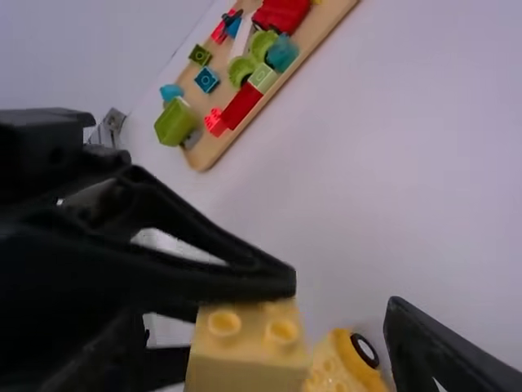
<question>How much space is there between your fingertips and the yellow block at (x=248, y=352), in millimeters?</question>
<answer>17mm</answer>
